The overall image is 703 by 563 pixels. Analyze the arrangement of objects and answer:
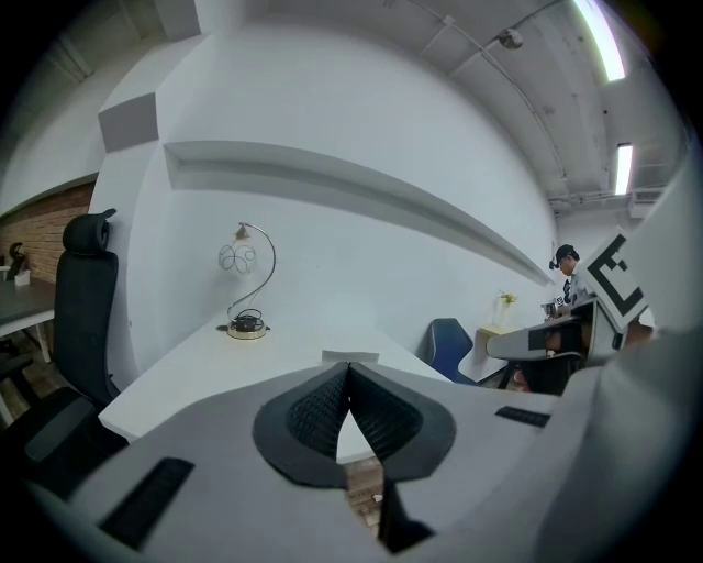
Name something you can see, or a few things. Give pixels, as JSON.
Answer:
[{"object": "person", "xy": [566, 276]}]

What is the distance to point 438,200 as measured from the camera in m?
0.768

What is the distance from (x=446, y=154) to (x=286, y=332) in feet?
4.157

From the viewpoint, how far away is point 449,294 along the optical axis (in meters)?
1.040

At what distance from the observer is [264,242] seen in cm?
65.5

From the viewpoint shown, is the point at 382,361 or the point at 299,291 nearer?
the point at 382,361

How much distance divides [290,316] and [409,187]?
0.822 meters

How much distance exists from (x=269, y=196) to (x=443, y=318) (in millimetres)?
1230

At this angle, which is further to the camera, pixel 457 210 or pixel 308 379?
pixel 457 210

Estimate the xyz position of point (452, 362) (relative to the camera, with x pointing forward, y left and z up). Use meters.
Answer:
(0.963, -0.695, -0.545)

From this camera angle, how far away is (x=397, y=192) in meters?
0.786

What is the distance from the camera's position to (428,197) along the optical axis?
75.9 cm

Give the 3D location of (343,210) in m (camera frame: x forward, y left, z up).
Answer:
(0.753, 0.032, 0.343)

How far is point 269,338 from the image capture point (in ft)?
1.844

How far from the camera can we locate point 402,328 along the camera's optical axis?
0.925 m

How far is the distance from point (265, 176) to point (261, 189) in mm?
67

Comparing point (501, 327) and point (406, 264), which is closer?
point (406, 264)

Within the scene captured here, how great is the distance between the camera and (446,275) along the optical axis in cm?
101.2
